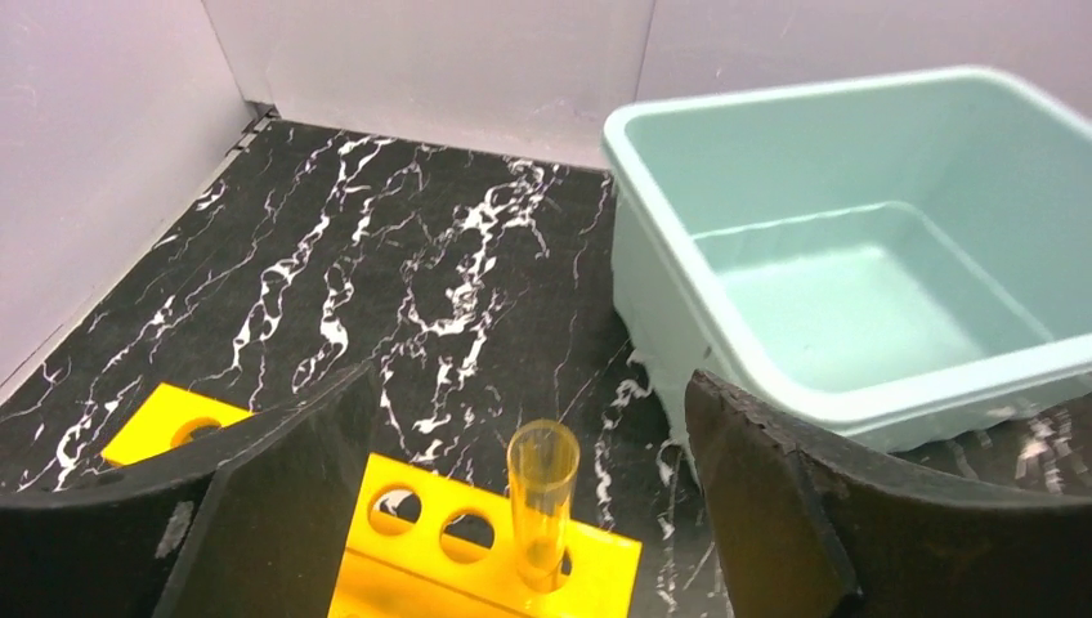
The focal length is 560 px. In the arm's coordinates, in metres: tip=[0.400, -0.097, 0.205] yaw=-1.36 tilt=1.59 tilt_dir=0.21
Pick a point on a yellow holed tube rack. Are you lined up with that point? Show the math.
Yellow holed tube rack: pixel (423, 573)
Going straight down, the gripper lands at: (518, 518)
Offset right in the picture: about -0.036 m
Offset up in the picture: about -0.021 m
Picture right, in the arm's axes = (cos(yaw), sin(yaw)) = (cos(-1.36), sin(-1.36)) = (0.209, -0.978)
Picture up, in the arm's axes = (-sin(yaw), cos(yaw)) = (0.978, 0.209)
Move = offset right * picture right + offset up * picture up = -0.036 * (0.209, -0.978) + (-0.021) * (0.978, 0.209) = (-0.028, 0.031) m
Goal = tip + move = (0.400, -0.097) + (-0.028, 0.031) = (0.372, -0.066) m
Length of the move = sqrt((-0.028)^2 + 0.031^2) = 0.042 m
Lined up (within 0.02 m)? 0.042 >= 0.02, so no
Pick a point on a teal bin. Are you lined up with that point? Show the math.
Teal bin: pixel (851, 260)
Going straight down, the gripper lands at: (518, 518)
Offset right in the picture: about 0.266 m
Offset up in the picture: about 0.242 m
Picture right, in the arm's axes = (cos(yaw), sin(yaw)) = (cos(-1.36), sin(-1.36)) = (0.209, -0.978)
Picture up, in the arm's axes = (-sin(yaw), cos(yaw)) = (0.978, 0.209)
Move = offset right * picture right + offset up * picture up = 0.266 * (0.209, -0.978) + 0.242 * (0.978, 0.209) = (0.292, -0.210) m
Goal = tip + move = (0.400, -0.097) + (0.292, -0.210) = (0.692, -0.307) m
Length of the move = sqrt(0.292^2 + (-0.210)^2) = 0.360 m
Lined up (within 0.02 m)? 0.360 >= 0.02, so no
